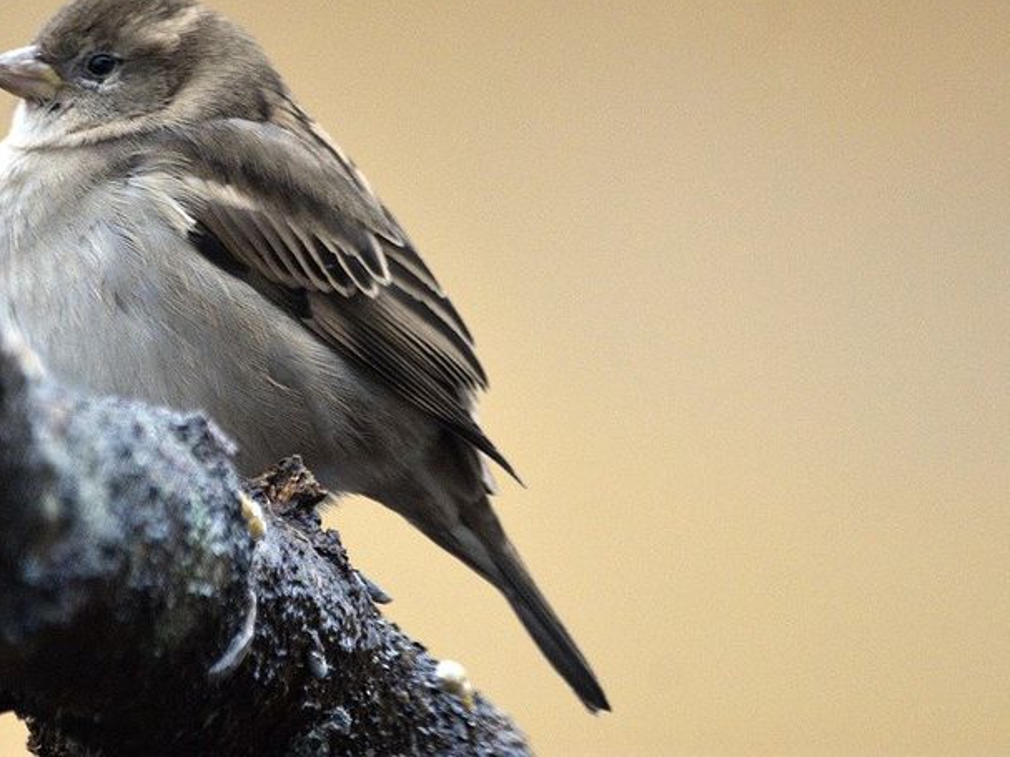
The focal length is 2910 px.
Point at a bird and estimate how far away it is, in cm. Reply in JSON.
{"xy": [233, 272], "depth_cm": 43.9}
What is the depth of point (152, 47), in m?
0.47
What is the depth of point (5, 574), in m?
0.28
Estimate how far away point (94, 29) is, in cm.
47.4
